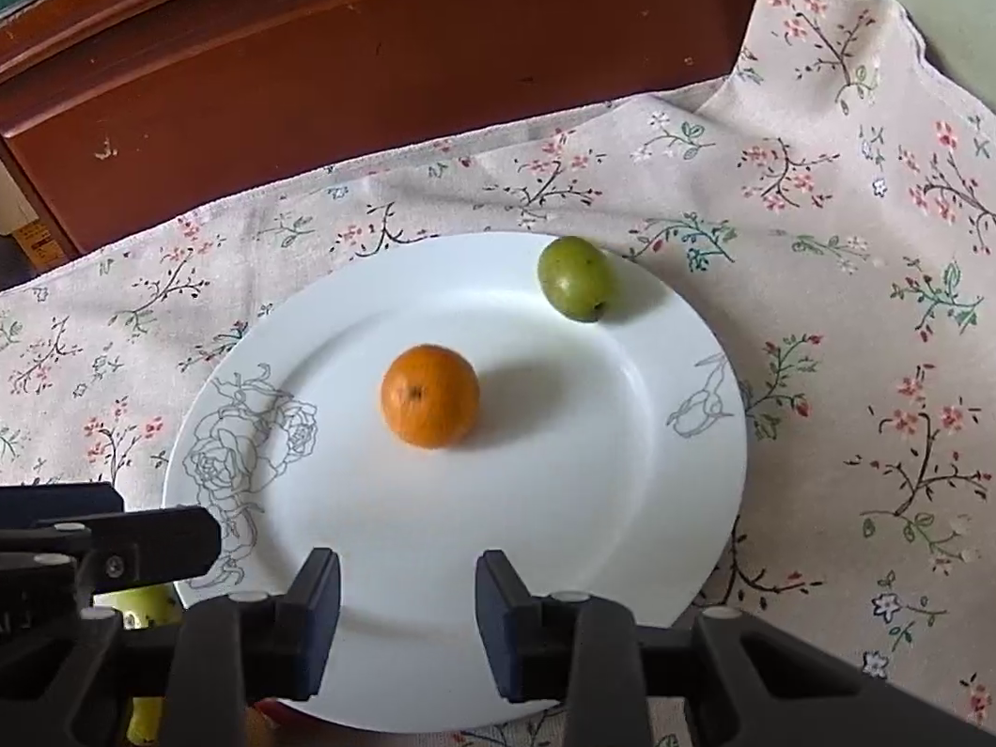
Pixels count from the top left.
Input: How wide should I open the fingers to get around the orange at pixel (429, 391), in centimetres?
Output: 3.4 centimetres
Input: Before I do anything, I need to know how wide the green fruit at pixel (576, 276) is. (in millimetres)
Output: 32 millimetres
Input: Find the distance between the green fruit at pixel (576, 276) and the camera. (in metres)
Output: 0.249 metres
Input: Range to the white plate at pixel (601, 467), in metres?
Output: 0.222 metres
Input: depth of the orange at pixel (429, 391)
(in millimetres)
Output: 235 millimetres
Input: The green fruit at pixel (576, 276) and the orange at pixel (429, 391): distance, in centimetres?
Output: 7.1 centimetres
